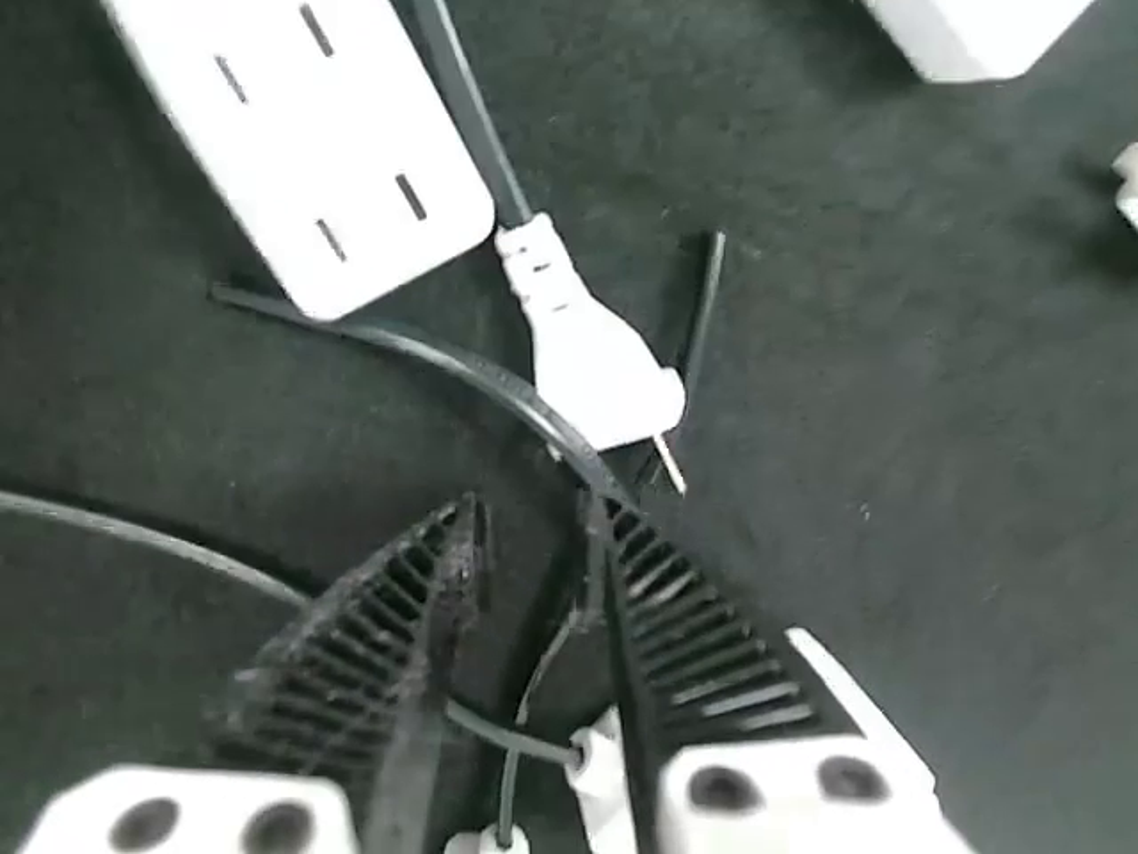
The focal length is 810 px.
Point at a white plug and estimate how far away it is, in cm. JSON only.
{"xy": [598, 374], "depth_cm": 14.0}
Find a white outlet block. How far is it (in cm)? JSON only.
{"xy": [306, 105], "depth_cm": 10.3}
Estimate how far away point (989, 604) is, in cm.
19.2
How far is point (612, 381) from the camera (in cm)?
14.1
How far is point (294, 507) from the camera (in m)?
0.146
